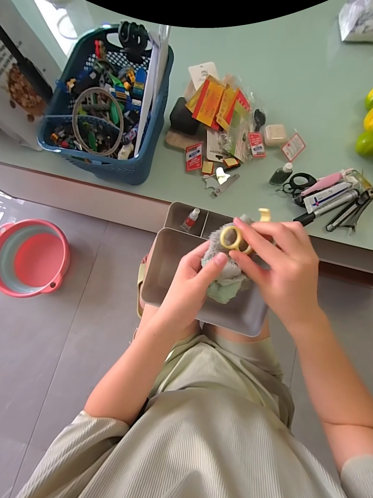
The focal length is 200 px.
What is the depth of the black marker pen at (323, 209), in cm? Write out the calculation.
Edges: (299, 222), (358, 192)
Real size across the view: about 12.5 cm
Size in pixels = sqrt((358 - 299)^2 + (222 - 192)^2) = 66 px
Distance = focal length * real size / size in pixels = 200 * 12.5 / 66 = 37.9 cm
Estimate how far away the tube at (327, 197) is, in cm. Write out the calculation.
Edges: (305, 207), (350, 182)
Real size across the view: about 9.5 cm
Size in pixels = sqrt((350 - 305)^2 + (207 - 182)^2) = 51 px
Distance = focal length * real size / size in pixels = 200 * 9.5 / 51 = 37.3 cm
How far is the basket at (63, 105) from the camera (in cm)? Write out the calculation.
Edges: (170, 46), (114, 182)
Real size across the view: about 26.7 cm
Size in pixels = sqrt((170 - 114)^2 + (182 - 46)^2) = 147 px
Distance = focal length * real size / size in pixels = 200 * 26.7 / 147 = 36.3 cm
